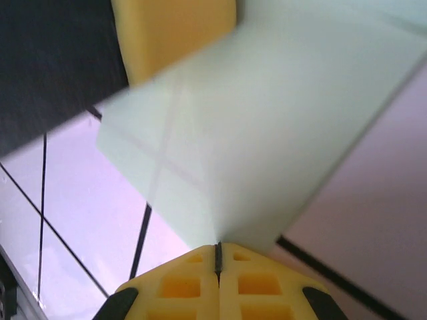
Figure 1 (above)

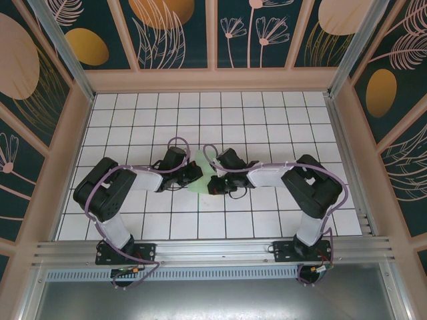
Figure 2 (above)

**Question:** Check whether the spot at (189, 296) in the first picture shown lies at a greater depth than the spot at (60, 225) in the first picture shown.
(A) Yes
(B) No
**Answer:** (B) No

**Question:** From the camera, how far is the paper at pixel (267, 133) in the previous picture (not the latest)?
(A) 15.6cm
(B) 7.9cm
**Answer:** (B) 7.9cm

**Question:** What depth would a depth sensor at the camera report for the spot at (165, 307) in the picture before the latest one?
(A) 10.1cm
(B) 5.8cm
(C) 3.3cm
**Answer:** (B) 5.8cm

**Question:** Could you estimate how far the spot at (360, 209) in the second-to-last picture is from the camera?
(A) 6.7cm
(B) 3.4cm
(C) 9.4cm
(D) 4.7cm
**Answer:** (A) 6.7cm

